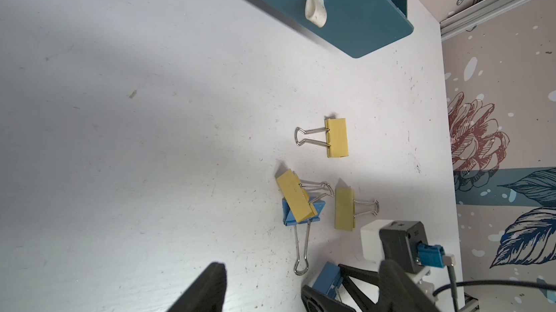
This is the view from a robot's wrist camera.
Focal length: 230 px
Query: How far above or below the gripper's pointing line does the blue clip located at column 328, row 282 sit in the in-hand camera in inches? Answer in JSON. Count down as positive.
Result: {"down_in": 6.7}
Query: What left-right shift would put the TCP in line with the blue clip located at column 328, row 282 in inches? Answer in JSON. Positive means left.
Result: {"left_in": -1.2}
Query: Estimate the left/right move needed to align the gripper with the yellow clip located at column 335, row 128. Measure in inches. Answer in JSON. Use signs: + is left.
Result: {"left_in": -1.8}
